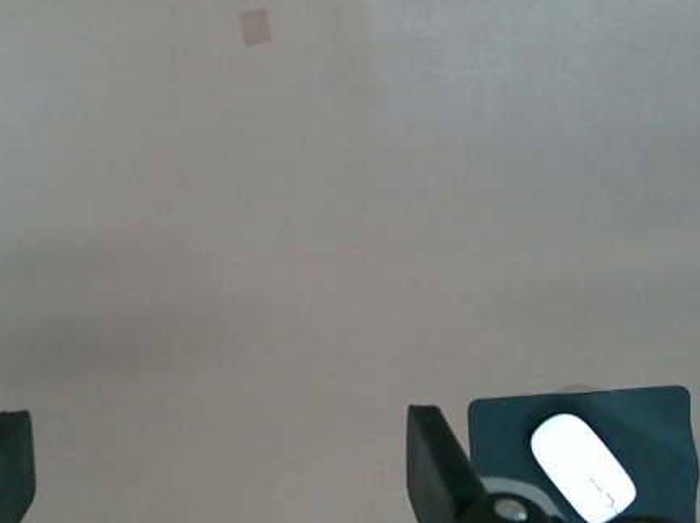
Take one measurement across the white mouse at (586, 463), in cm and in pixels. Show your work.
Actual size ~ 5.7 cm
Endpoints: (556, 487), (606, 448)
Size in the image = sqrt((606 - 556)**2 + (487 - 448)**2) = 63 px
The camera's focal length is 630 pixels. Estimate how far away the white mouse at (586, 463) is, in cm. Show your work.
Depth = focal length * actual size / size in the image = 630 * 5.7 / 63 = 57.0 cm
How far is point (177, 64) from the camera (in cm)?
56.3
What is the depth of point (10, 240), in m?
0.579
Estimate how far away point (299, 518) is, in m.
0.598
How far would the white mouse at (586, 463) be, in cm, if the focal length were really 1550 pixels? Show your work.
Depth = focal length * actual size / size in the image = 1550 * 5.7 / 63 = 140.2 cm
